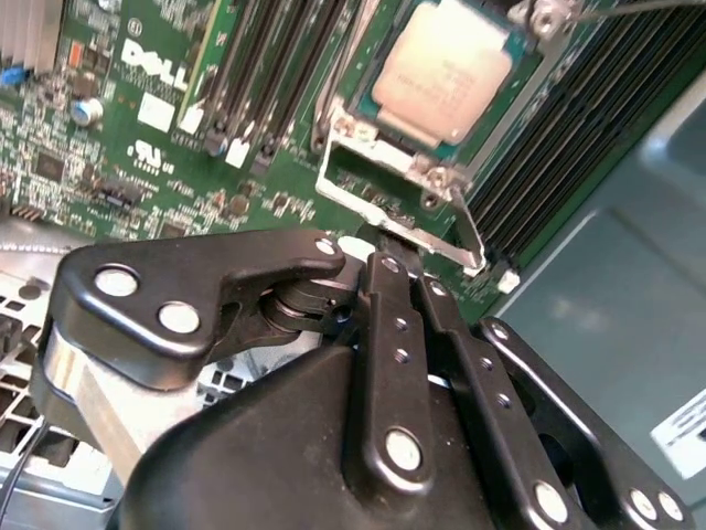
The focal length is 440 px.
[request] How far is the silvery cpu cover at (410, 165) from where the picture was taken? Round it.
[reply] approximately 19 centimetres
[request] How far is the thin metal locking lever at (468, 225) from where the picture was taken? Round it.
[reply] approximately 19 centimetres
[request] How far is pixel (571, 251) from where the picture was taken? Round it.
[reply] approximately 20 centimetres
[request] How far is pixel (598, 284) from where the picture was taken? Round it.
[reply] approximately 18 centimetres
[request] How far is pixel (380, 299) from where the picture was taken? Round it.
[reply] approximately 10 centimetres
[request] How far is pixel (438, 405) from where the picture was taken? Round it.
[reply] approximately 9 centimetres
